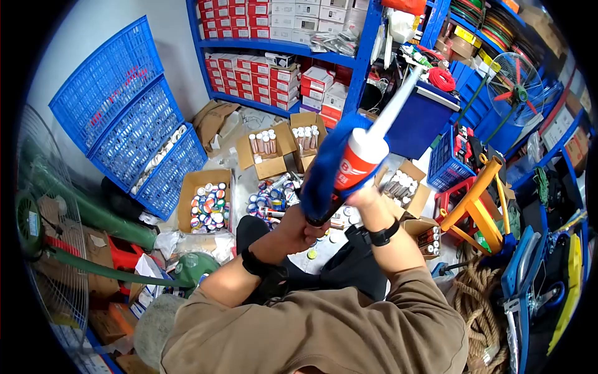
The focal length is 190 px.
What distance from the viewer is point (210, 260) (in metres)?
1.098

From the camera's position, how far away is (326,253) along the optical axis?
48.43 inches

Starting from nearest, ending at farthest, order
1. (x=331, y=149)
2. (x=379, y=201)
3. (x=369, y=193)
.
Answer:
1. (x=331, y=149)
2. (x=369, y=193)
3. (x=379, y=201)

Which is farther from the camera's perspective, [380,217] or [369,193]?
[380,217]

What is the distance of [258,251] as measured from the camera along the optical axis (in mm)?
344

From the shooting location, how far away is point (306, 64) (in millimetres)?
1541

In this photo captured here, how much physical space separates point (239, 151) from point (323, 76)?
2.774 ft

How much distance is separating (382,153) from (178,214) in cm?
131.2

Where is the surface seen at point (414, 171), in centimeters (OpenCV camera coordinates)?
(84.0, -10.4, 137.2)

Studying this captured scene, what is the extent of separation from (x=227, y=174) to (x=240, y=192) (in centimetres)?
17.1

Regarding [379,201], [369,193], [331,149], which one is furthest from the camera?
[379,201]

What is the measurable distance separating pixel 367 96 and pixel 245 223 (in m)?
1.987

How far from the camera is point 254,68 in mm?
1328

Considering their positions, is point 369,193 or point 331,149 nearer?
point 331,149

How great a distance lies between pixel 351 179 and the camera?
23.4 centimetres

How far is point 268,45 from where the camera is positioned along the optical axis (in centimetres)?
109.3

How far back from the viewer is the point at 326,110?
142.6 centimetres

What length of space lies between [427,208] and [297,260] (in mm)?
1260

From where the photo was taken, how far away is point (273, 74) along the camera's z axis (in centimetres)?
130.1

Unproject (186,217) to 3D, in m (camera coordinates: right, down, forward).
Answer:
(-0.865, 0.230, 1.141)

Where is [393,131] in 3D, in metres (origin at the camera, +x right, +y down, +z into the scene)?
(0.661, -0.416, 1.368)

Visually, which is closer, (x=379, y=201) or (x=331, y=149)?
(x=331, y=149)

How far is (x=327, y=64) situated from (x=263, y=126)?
2.776 feet
